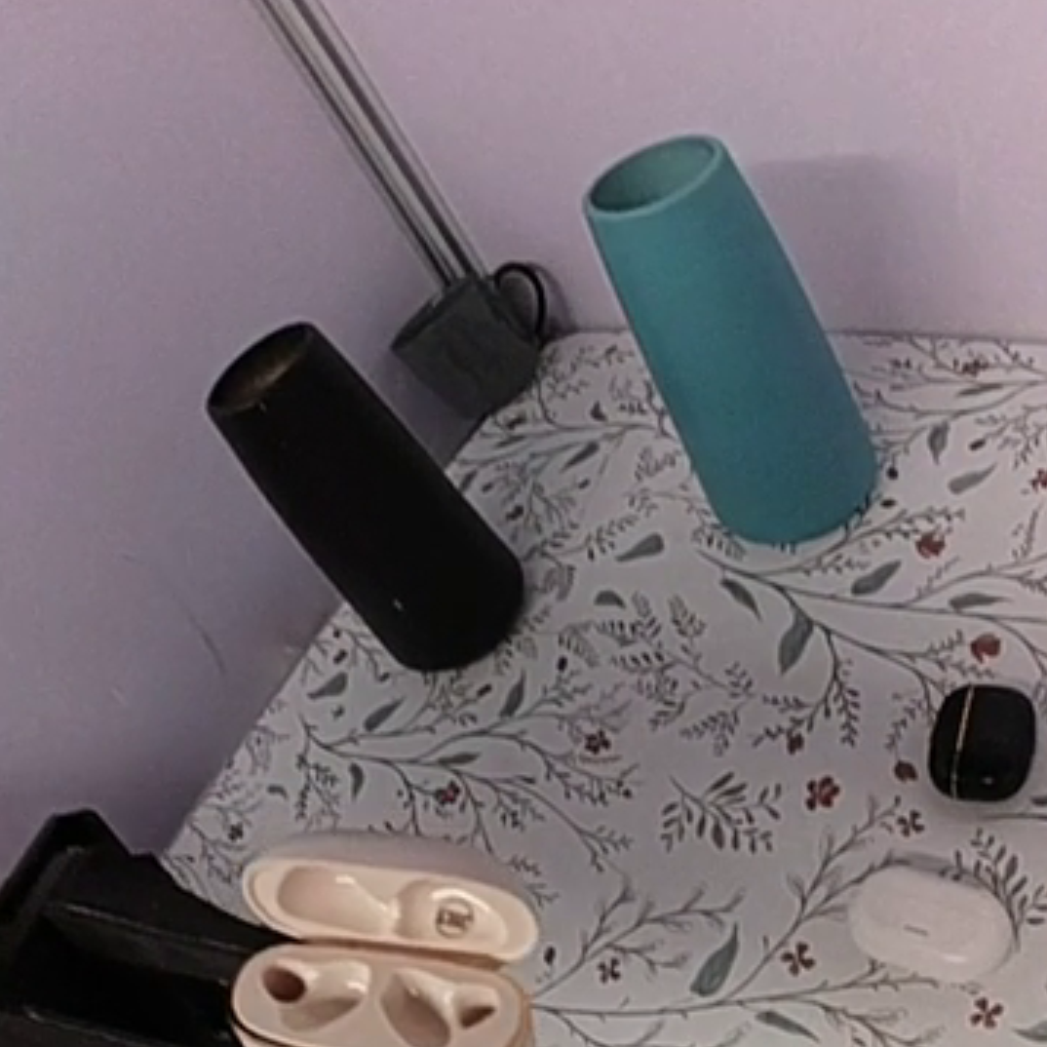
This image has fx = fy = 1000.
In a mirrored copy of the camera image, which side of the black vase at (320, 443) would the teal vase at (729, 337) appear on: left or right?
left
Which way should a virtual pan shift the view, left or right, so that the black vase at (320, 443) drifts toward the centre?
left
